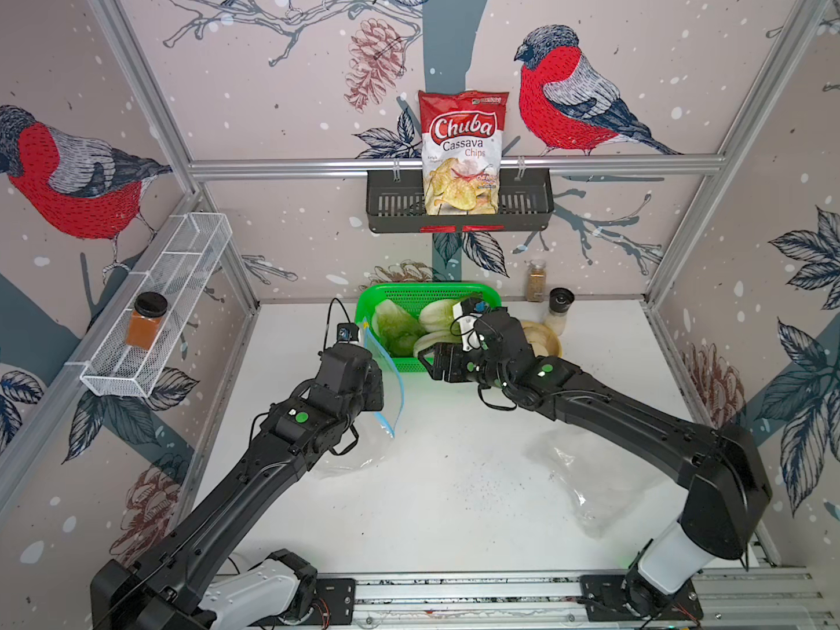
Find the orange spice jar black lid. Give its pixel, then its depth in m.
(150, 307), 0.673 m
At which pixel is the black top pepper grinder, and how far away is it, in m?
(561, 299), 1.077 m
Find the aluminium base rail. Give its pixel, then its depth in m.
(478, 618), 0.736 m
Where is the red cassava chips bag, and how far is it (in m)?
(462, 129), 0.864 m
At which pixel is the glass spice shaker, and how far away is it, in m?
(536, 271), 1.204 m
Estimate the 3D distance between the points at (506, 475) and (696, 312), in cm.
68.4
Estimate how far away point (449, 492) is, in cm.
88.5
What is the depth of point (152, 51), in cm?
78.7
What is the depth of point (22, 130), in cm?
59.6
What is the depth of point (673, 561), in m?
0.576
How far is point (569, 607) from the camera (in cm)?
74.7
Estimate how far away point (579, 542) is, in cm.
81.9
